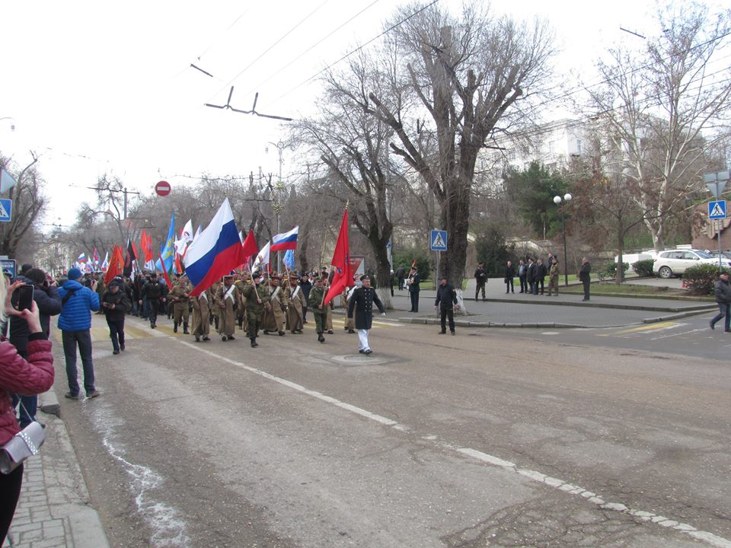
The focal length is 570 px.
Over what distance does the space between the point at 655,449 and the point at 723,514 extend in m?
1.38

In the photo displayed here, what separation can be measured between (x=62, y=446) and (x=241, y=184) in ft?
137

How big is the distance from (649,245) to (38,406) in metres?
57.9

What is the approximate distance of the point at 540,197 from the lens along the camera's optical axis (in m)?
51.3

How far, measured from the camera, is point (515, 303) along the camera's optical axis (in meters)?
25.1

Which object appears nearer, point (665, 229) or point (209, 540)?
point (209, 540)

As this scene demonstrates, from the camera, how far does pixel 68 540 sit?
368 cm

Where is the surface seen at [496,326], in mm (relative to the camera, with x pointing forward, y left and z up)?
(17656, -4071, -1626)

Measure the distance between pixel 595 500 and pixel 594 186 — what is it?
30.0 metres

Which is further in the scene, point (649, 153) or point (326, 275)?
point (649, 153)

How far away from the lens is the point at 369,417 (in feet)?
21.3

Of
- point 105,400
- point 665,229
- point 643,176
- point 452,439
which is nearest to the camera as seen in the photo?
point 452,439

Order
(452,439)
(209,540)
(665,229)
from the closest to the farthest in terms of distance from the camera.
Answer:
(209,540) → (452,439) → (665,229)

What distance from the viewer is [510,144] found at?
19125 mm

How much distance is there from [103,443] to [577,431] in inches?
193

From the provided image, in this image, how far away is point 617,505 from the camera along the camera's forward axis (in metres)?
3.97

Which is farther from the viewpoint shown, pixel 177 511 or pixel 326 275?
pixel 326 275

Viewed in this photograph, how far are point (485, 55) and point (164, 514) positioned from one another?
1750cm

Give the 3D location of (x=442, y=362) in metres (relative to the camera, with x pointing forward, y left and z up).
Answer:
(10.35, -1.40, -1.62)

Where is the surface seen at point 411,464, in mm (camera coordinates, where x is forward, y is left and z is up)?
(4898, -398, -1650)

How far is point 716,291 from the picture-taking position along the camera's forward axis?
1462cm

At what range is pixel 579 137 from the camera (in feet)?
158

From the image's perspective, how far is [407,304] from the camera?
89.2ft
